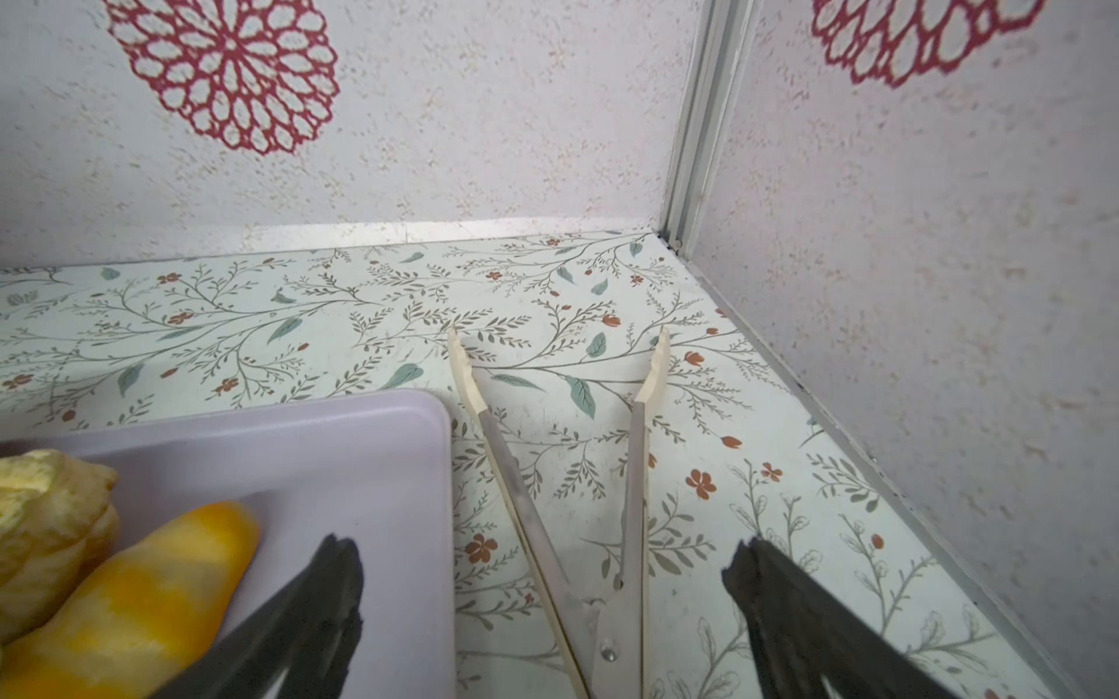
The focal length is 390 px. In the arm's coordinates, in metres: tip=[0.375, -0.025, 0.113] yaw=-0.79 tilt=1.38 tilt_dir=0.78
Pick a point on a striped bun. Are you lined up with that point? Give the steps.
Striped bun: at (133, 593)
Going straight down, the gripper lands at: (550, 650)
Error right in the picture ≈ -0.154 m
Error up in the picture ≈ 0.018 m
Picture right, in the arm's axes = (cos(yaw), sin(yaw)) = (cos(-0.79), sin(-0.79)) = (0.704, -0.710)
Picture up, in the arm's axes = (-sin(yaw), cos(yaw)) = (0.710, 0.704)
Move = error right * picture right + error up * picture up = -0.154 * (0.704, -0.710) + 0.018 * (0.710, 0.704) = (-0.096, 0.122) m
New position = tip + move = (0.375, -0.025) + (-0.096, 0.122) = (0.279, 0.097) m
Length of the move = sqrt((-0.096)^2 + 0.122^2) = 0.155 m
Lined up (within 0.02 m)? 0.155 >= 0.02, so no
